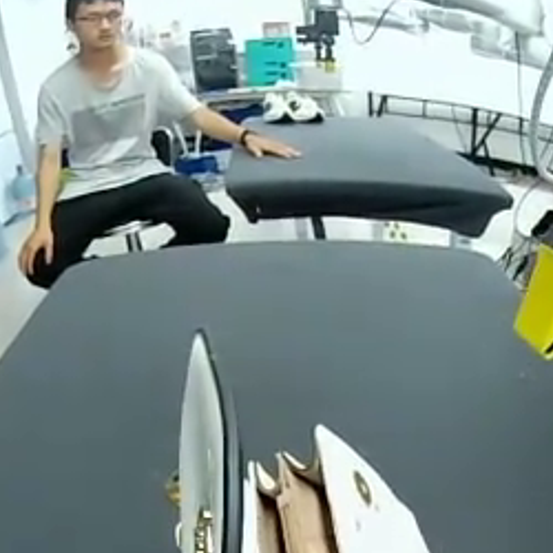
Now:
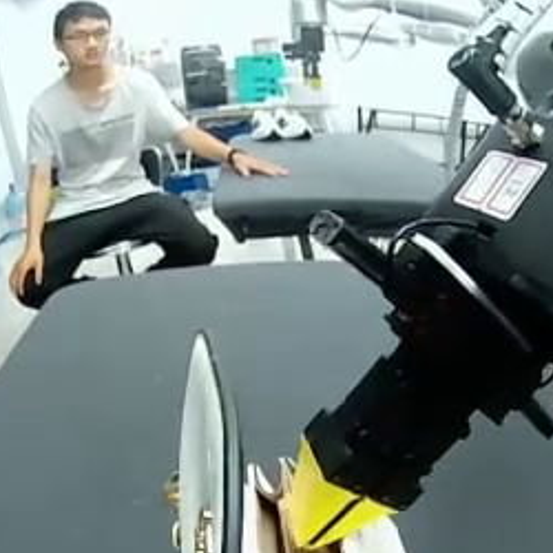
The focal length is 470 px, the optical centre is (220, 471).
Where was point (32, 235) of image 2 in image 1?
[41, 215]
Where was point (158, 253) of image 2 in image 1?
[169, 232]
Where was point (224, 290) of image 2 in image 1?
[233, 271]
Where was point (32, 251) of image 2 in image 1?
[41, 230]
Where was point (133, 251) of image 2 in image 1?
[144, 230]
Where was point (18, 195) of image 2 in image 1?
[26, 177]
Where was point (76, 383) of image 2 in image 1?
[91, 357]
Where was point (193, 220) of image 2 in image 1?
[205, 200]
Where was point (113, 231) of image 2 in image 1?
[124, 211]
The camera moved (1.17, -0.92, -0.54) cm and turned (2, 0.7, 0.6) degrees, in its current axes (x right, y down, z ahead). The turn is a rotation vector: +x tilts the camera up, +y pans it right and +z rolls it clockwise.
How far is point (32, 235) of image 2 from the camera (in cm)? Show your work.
In image 1: (41, 215)
Lens distortion: too large to triangulate
Estimated depth ~ 128.1 cm
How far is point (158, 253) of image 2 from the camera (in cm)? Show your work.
In image 1: (169, 232)
Lens distortion: too large to triangulate
Estimated depth ~ 150.0 cm
